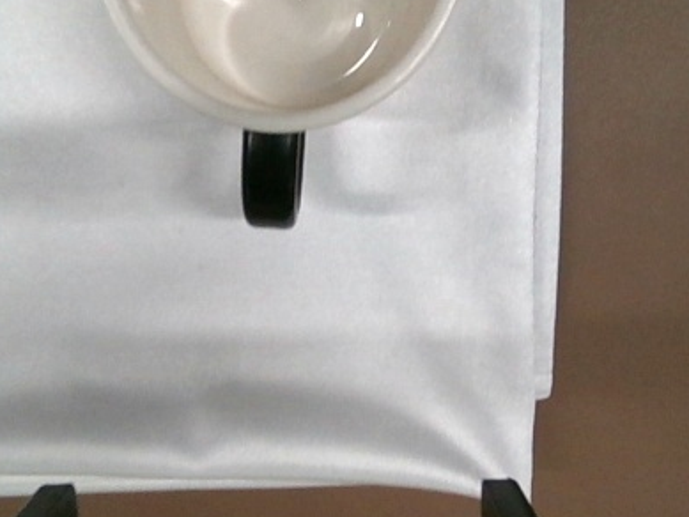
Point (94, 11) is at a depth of 25.0 centimeters.
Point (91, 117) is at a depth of 25.7 centimeters.
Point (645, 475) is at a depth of 29.6 centimeters.
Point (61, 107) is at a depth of 25.6 centimeters.
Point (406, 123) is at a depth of 25.9 centimeters.
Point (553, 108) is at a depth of 26.0 centimeters.
